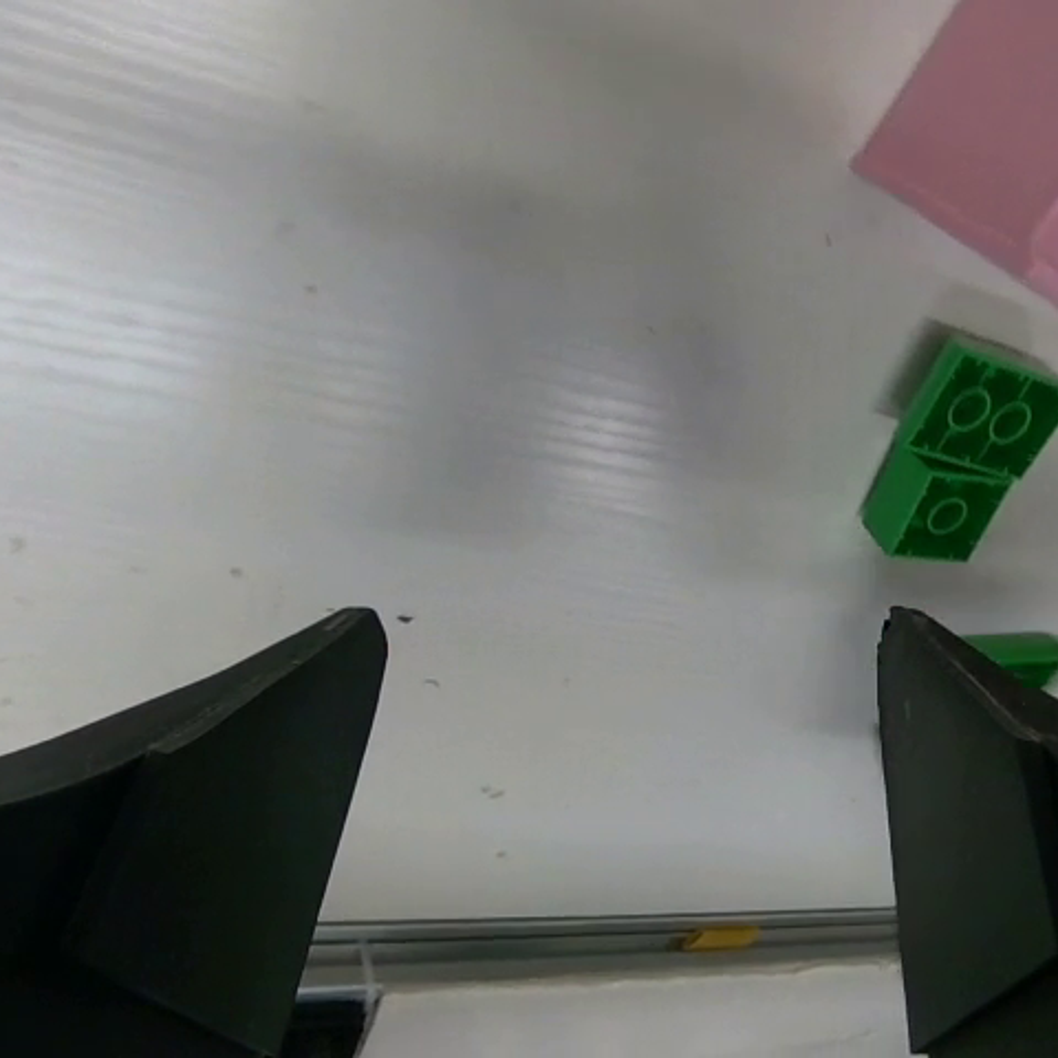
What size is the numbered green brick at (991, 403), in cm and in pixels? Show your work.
Physical span ≈ 3.5 cm
Edges: (958, 464), (1020, 353)
Span in pixels = √((1020 - 958)² + (464 - 353)²) = 127 px
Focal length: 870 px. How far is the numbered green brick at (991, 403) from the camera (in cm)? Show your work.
Distance from the camera = focal length × physical span / span in pixels = 870 × 3.5 / 127 = 24.0 cm
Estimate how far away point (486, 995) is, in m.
0.394
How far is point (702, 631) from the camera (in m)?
0.298
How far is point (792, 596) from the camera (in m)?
0.299
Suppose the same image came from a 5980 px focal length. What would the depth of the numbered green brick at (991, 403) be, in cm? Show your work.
Distance from the camera = focal length × physical span / span in pixels = 5980 × 3.5 / 127 = 164.8 cm
